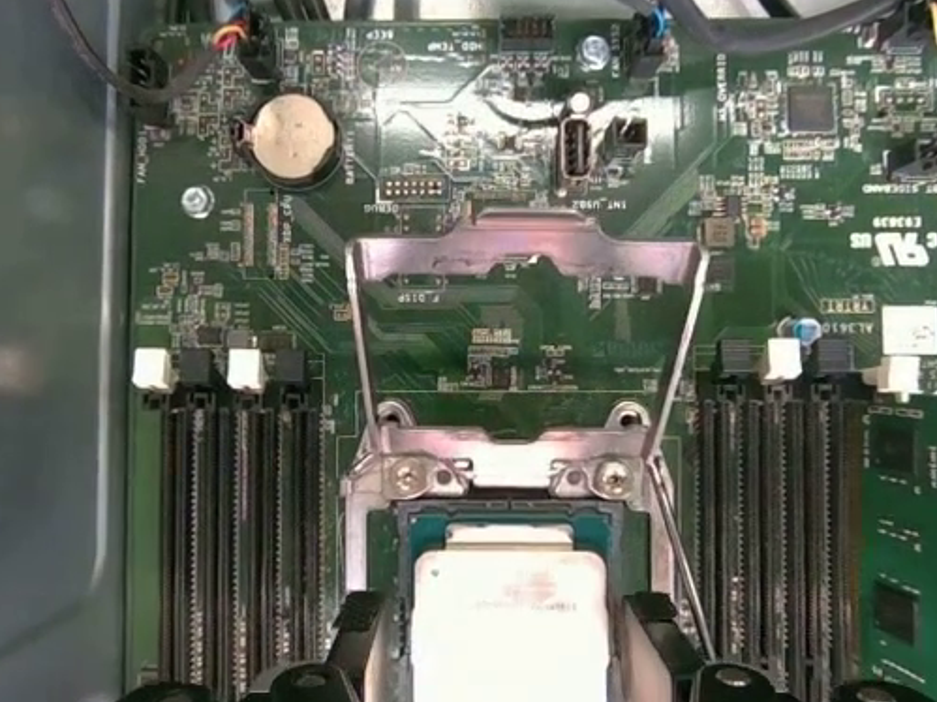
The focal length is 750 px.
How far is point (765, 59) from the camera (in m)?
0.177
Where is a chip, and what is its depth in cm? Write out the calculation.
Position in the image: (808, 100)
Edge pixels: (787, 108), (834, 108)
Size in the image = 834 - 787 = 47 px
Real size ≈ 1.1 cm
Distance = focal length × real size / size in the image = 750 × 1.1 / 47 = 17.6 cm
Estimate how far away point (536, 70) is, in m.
0.178
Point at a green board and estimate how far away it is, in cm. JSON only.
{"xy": [765, 154], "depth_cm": 17.6}
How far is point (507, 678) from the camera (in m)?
0.163
